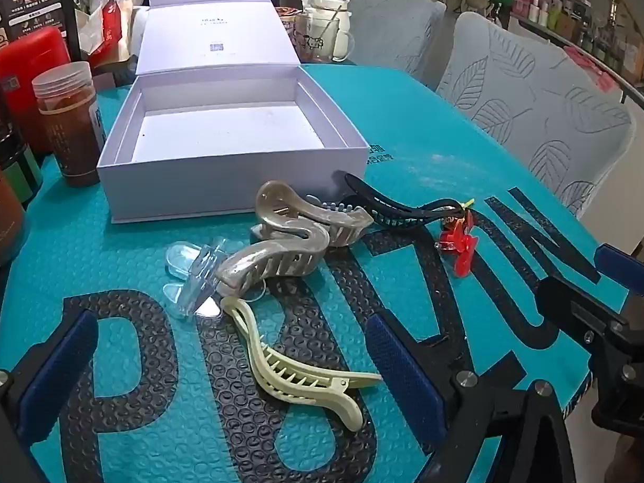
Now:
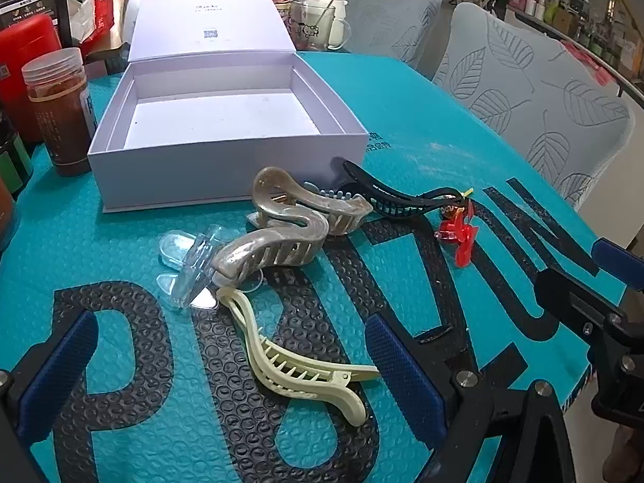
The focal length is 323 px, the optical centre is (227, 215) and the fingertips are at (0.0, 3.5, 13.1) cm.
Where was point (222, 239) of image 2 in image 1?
[226, 250]
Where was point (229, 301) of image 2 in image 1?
[232, 310]
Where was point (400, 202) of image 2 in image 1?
[400, 213]
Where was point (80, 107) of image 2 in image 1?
[89, 120]
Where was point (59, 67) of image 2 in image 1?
[68, 81]
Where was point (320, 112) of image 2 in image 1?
[323, 126]
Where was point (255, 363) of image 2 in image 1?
[256, 370]
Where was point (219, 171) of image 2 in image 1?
[224, 184]
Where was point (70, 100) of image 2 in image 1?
[79, 113]
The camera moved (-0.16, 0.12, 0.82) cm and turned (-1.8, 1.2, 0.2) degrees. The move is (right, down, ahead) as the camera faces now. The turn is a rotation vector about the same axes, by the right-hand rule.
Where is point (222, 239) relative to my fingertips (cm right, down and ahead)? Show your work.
In image 1: (226, 250)
Lens distortion: small
Without the rotation = (226, 250) rotated by (1.8, -1.2, -0.2) degrees = (219, 240)
Shift in x = 219 - 222 = -3 px, too small to triangulate
Estimated depth ≈ 23.6 cm
Right of the camera = (x - centre x) * depth / focal length = (222 - 227) * 23.6 / 323 = -0.4 cm
Down from the camera = (y - centre y) * depth / focal length = (239 - 215) * 23.6 / 323 = 1.8 cm
Offset = (right, down, depth) - fingertips = (-0.4, 1.8, 23.6) - (0.0, 3.5, 13.1) = (-0.4, -1.7, 10.5) cm
If I closed now, would that point be between the fingertips? no
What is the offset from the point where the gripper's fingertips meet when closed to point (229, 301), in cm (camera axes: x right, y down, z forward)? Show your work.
In image 1: (232, 310)
Lens distortion: small
Without the rotation = (232, 310) rotated by (1.8, -1.2, -0.2) degrees = (226, 299)
Shift in x = 226 - 229 = -3 px, too small to triangulate
Estimated depth ≈ 18.7 cm
Right of the camera = (x - centre x) * depth / focal length = (229 - 227) * 18.7 / 323 = 0.1 cm
Down from the camera = (y - centre y) * depth / focal length = (301 - 215) * 18.7 / 323 = 5.0 cm
Offset = (right, down, depth) - fingertips = (0.1, 5.0, 18.7) - (0.0, 3.5, 13.1) = (0.1, 1.5, 5.6) cm
If I closed now, would that point be between the fingertips? no
